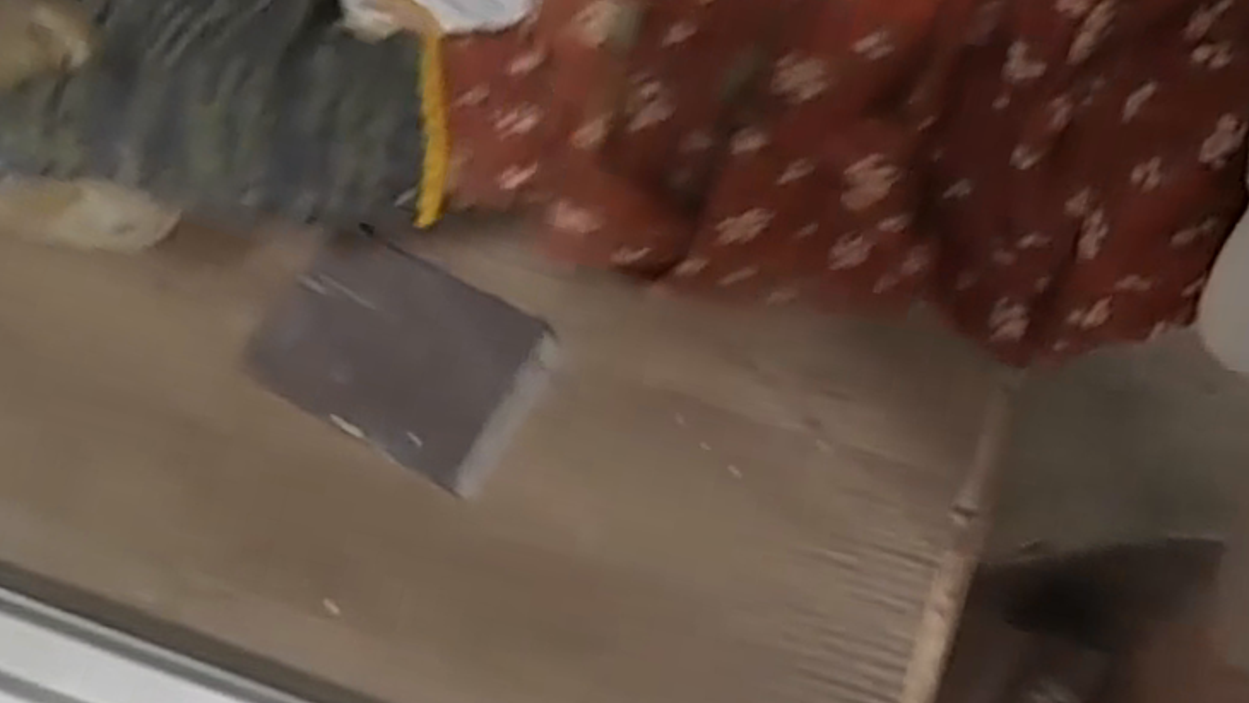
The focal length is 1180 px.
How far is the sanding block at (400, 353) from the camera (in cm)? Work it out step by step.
Endpoints: (285, 289), (523, 424)
Actual span ≈ 10.4 cm
Span in pixels = sqrt((523 - 285)^2 + (424 - 289)^2) = 274 px
Depth = focal length * actual span / span in pixels = 1180 * 10.4 / 274 = 44.8 cm
